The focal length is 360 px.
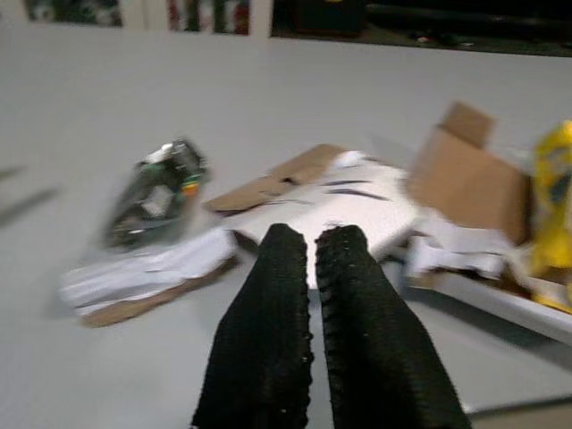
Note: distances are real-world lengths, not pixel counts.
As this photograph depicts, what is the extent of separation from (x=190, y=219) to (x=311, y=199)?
94 millimetres

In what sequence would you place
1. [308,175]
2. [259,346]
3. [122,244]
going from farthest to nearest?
[308,175]
[122,244]
[259,346]

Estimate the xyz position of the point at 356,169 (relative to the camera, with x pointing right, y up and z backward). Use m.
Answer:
(0.050, 0.030, -0.267)

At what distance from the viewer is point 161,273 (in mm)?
201

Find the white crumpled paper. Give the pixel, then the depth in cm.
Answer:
(344, 207), 22.0 cm

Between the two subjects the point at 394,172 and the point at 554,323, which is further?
the point at 394,172

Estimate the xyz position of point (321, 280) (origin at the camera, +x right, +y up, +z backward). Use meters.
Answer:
(0.008, -0.017, -0.085)

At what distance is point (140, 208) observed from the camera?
22.8cm

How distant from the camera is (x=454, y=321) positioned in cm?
22.1

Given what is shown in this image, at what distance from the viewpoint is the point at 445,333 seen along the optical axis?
21.4 centimetres

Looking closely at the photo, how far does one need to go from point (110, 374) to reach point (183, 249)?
0.072 meters

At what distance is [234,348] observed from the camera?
6.1 cm

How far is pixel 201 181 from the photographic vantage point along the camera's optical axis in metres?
0.298

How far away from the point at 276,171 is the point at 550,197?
0.208 m

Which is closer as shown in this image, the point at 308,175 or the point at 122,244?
the point at 122,244

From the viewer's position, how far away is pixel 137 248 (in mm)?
231

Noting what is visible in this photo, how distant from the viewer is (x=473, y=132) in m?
0.326

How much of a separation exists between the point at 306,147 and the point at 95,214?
0.199 m
